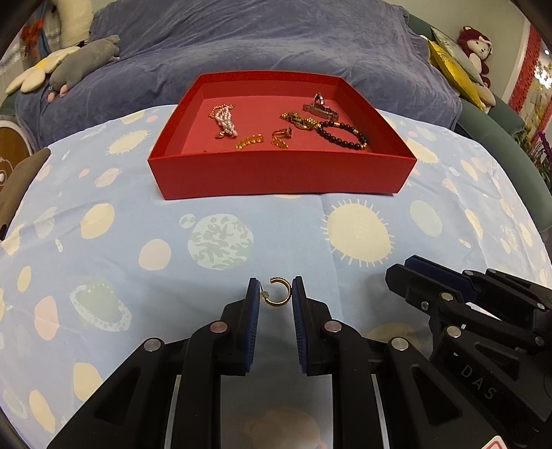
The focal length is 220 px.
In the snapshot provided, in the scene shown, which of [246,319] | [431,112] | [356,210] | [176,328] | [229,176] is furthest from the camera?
[431,112]

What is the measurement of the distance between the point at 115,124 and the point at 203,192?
26.9 cm

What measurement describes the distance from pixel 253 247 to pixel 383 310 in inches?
4.39

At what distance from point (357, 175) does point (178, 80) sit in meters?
0.723

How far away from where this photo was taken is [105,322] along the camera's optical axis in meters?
0.115

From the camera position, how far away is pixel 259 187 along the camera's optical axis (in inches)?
7.41

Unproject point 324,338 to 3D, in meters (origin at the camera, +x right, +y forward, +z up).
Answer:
(0.018, 0.074, -0.043)

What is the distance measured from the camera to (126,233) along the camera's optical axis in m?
0.162

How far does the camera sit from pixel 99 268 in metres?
0.139

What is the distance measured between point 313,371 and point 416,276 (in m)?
0.082

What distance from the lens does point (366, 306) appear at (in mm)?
144

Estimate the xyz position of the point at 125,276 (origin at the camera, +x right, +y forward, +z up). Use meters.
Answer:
(-0.119, 0.140, -0.040)

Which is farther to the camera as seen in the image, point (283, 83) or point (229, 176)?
point (283, 83)

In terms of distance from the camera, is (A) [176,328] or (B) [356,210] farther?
(B) [356,210]

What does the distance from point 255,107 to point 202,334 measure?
1.038ft

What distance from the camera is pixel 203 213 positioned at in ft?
0.592

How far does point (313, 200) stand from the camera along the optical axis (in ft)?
0.653

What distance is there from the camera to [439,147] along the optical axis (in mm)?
311

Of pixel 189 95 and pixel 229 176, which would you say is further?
pixel 189 95

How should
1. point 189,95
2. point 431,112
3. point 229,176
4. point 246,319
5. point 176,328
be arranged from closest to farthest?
point 246,319
point 176,328
point 229,176
point 189,95
point 431,112

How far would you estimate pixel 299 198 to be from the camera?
19.8 cm

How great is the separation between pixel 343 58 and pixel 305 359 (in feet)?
3.175

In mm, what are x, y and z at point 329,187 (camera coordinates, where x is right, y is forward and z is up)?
(49, 196, 34)
